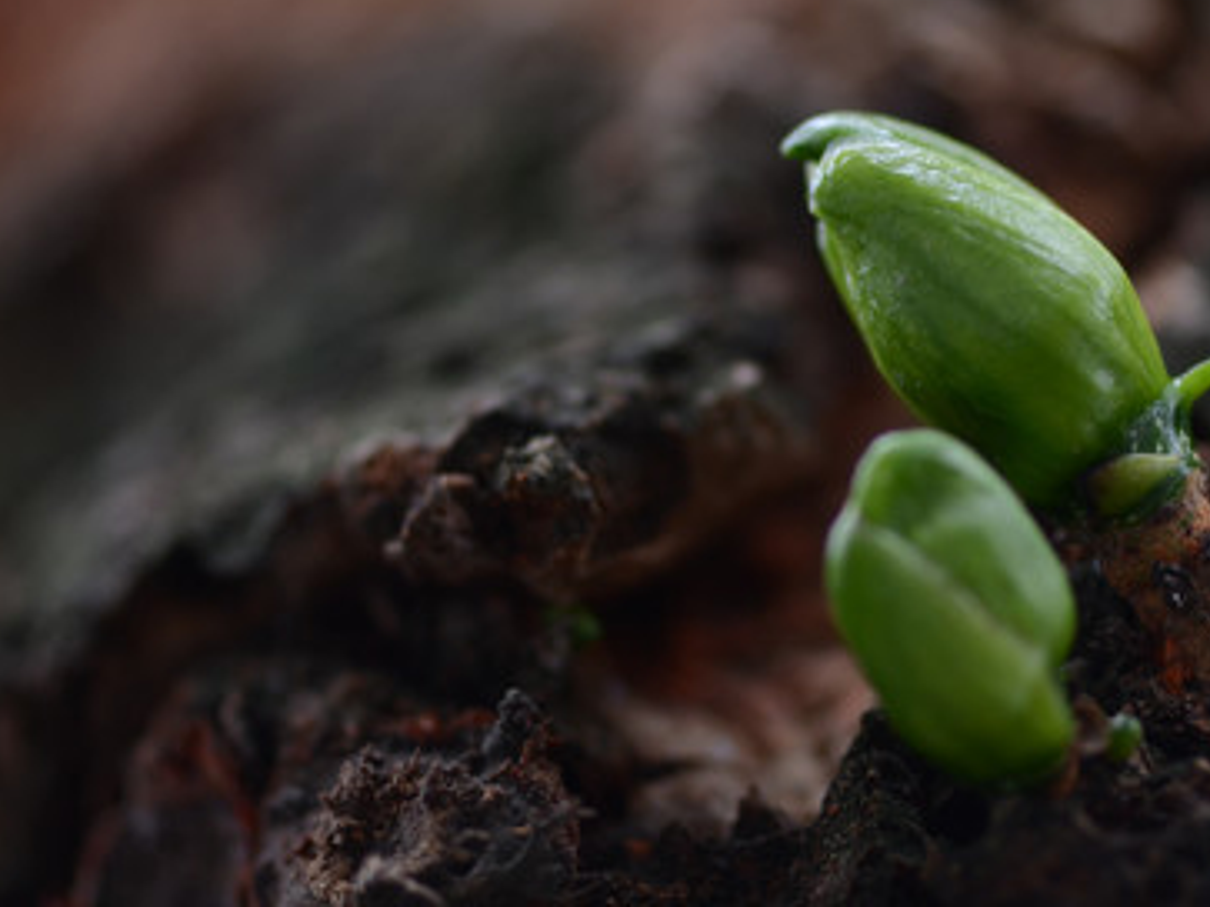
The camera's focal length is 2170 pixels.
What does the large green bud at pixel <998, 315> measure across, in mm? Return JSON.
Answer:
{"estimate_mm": 7}
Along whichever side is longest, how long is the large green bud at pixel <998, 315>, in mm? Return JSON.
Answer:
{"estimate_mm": 14}
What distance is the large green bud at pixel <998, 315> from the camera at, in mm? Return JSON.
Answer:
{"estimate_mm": 57}
